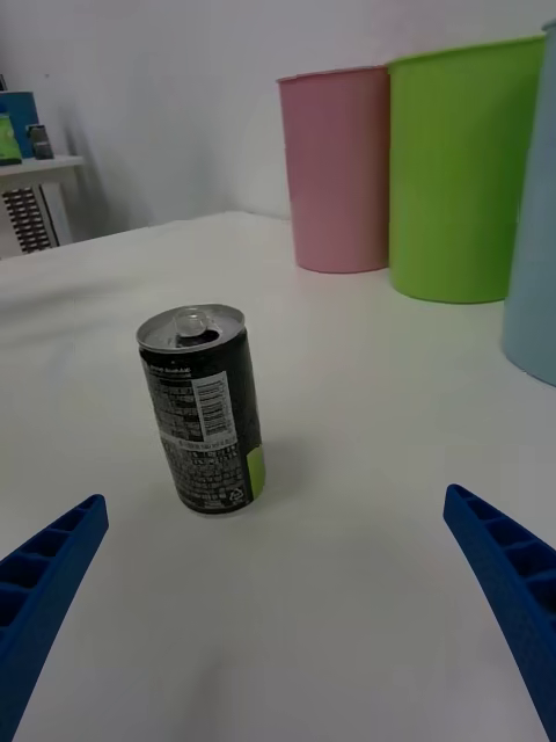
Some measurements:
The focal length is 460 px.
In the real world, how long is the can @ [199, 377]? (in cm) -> Looks like 11.1 cm.
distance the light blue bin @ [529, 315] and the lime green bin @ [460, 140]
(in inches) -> Roughly 6.9 in in a straight line.
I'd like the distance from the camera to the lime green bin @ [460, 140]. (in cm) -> About 39.4 cm from the camera.
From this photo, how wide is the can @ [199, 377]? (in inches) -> Just about 2.0 in.
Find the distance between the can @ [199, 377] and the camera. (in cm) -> Roughly 20.2 cm.
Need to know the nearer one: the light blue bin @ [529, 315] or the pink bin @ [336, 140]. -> The closer one is the light blue bin.
